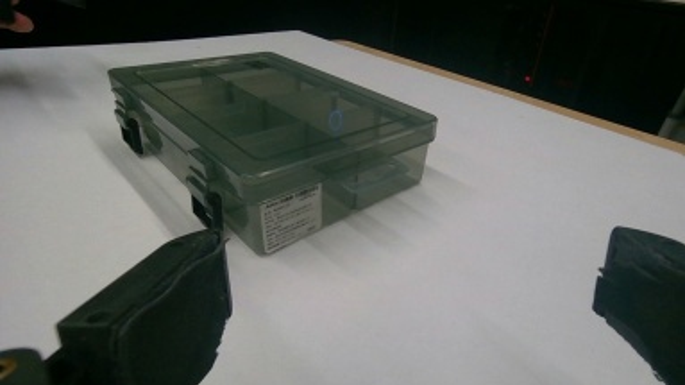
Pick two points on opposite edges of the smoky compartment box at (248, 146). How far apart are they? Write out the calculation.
Physical span ≈ 19.0 cm
Opposite edges: (115, 94), (382, 198)
Apparent span = √((382 - 115)² + (198 - 94)²) = 287 px
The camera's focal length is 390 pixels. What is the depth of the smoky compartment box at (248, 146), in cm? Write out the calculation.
Distance = focal length · physical span / apparent span = 390 · 19.0 / 287 = 25.8 cm
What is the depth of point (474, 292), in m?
0.183
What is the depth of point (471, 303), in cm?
17.7
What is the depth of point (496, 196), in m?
0.262
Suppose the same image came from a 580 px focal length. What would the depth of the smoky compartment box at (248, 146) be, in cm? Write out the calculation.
Distance = focal length · physical span / apparent span = 580 · 19.0 / 287 = 38.4 cm
